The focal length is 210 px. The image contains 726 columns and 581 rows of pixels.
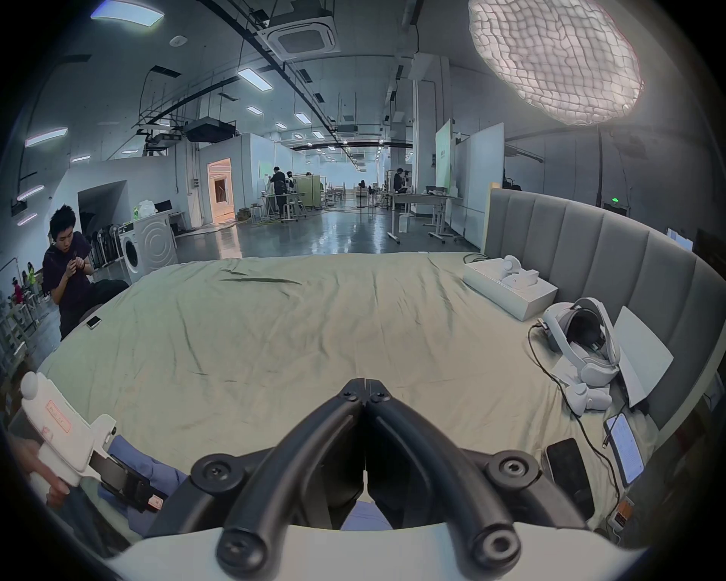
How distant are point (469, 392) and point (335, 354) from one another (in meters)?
0.262

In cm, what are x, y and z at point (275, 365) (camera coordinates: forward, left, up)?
(38.0, 16.8, -14.5)

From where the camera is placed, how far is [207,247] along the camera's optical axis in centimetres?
355.1

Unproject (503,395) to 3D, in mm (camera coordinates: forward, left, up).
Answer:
(299, -248, -186)

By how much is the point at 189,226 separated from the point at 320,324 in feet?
25.487

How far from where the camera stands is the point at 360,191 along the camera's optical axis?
6121 millimetres

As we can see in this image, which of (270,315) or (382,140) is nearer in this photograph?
(270,315)

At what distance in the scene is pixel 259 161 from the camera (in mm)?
5795

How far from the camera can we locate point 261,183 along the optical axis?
6144 mm

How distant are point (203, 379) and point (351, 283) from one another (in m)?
0.517

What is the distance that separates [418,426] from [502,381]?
14.93 inches

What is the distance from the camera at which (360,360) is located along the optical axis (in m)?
0.401

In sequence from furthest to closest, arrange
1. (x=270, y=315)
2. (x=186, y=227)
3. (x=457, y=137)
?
(x=186, y=227)
(x=457, y=137)
(x=270, y=315)

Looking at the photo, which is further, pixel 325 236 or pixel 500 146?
pixel 325 236

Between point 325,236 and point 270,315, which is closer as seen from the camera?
point 270,315

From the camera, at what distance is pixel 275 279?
742 mm

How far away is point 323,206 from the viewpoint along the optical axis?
6.304 meters

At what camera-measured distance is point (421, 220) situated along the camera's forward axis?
15.940 ft

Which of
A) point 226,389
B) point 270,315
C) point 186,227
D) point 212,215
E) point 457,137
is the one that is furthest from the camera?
point 212,215

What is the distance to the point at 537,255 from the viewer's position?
61.3 centimetres

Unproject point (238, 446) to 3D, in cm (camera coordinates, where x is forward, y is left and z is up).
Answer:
(22.4, 17.9, -22.4)

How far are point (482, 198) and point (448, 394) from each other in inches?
121.91

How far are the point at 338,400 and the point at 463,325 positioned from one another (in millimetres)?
489
